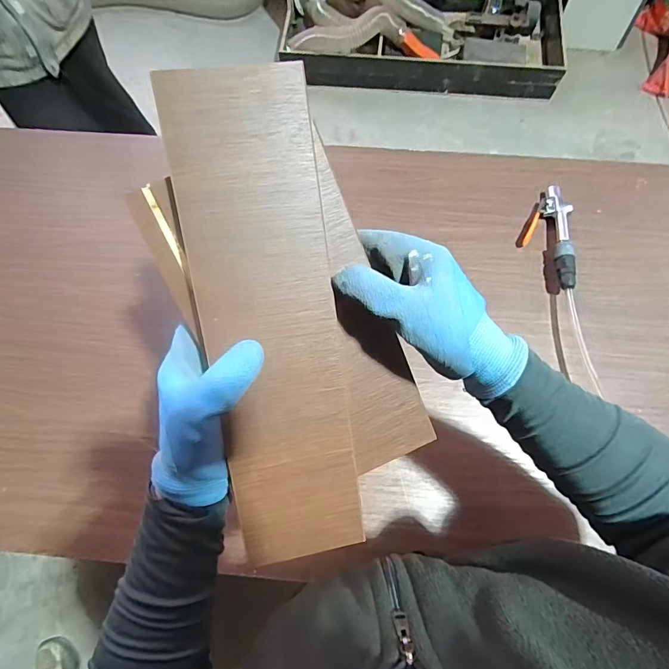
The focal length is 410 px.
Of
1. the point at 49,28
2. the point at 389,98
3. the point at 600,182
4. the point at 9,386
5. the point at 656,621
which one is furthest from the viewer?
the point at 389,98

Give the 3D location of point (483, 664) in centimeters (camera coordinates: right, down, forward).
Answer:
(7.7, 17.1, 21.3)

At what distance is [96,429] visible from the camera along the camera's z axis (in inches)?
20.32

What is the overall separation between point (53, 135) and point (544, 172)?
2.530 ft

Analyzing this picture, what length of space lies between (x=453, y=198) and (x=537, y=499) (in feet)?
1.38

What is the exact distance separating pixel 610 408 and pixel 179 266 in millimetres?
320

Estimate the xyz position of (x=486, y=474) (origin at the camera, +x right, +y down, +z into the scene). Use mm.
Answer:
(181, 166, 489)

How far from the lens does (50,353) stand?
1.804 feet

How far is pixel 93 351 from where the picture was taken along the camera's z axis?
54.9cm

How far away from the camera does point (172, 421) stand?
27.6 centimetres

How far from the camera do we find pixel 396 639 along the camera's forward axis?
0.787 ft

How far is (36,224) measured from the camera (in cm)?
63.9

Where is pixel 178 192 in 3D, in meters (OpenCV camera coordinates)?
(-0.099, -0.090, 0.261)

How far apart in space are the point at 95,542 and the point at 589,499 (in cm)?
50.6

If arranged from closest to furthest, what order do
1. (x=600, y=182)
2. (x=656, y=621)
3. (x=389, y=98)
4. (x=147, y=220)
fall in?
1. (x=656, y=621)
2. (x=147, y=220)
3. (x=600, y=182)
4. (x=389, y=98)

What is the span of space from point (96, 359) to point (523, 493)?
55.4 centimetres

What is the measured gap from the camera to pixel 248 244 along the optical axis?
0.28m

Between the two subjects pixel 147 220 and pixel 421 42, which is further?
pixel 421 42

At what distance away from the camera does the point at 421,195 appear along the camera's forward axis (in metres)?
0.62

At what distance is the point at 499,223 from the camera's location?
0.60 m

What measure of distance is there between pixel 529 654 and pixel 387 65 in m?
2.30

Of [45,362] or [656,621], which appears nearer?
[656,621]

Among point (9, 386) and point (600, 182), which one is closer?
point (9, 386)
